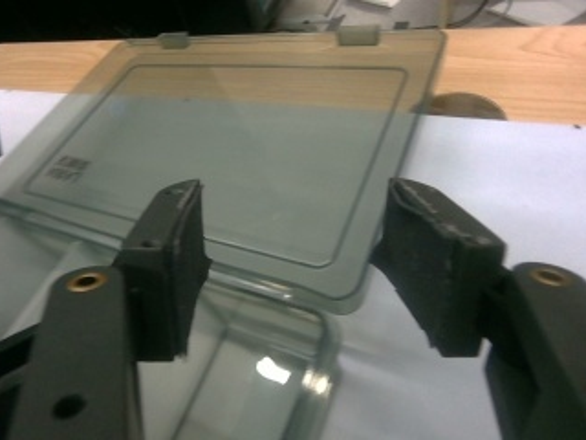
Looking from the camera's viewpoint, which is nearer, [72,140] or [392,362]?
[392,362]

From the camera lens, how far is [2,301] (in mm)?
164

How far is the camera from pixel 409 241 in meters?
0.091

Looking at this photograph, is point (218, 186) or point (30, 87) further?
point (30, 87)

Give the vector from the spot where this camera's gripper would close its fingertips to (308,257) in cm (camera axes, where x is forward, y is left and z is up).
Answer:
(5.0, -0.5, -0.9)

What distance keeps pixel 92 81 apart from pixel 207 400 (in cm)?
31.6

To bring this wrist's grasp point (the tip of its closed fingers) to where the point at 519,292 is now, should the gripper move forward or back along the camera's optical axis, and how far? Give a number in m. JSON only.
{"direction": "back", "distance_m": 0.043}

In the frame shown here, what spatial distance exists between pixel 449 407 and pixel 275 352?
0.188ft

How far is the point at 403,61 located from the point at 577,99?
95 millimetres

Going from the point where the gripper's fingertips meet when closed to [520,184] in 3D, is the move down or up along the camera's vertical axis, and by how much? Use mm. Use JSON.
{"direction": "up", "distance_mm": 20}

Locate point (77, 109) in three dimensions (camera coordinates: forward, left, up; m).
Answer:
(0.283, 0.159, 0.082)

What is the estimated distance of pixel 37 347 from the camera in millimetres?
55

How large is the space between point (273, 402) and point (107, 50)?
1.219ft

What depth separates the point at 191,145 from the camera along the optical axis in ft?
0.737

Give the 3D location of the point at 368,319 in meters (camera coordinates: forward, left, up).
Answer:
(0.144, -0.027, -0.036)

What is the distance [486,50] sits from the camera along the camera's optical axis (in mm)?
243

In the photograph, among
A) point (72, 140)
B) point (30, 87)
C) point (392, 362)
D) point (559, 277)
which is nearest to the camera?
point (559, 277)

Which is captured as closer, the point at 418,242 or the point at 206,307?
the point at 418,242

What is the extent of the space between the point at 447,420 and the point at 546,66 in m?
0.198

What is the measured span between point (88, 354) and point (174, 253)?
27 mm

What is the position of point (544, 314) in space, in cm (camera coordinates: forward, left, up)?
(6.3, -3.8, -1.4)

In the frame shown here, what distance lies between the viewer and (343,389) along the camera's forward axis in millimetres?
133

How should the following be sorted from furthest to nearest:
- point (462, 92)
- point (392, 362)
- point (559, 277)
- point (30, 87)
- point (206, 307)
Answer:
point (30, 87), point (462, 92), point (206, 307), point (392, 362), point (559, 277)

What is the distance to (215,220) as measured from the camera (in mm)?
187

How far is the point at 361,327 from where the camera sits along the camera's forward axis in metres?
0.143

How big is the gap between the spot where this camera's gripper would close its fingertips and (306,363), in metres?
0.050

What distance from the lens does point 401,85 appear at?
0.798 ft
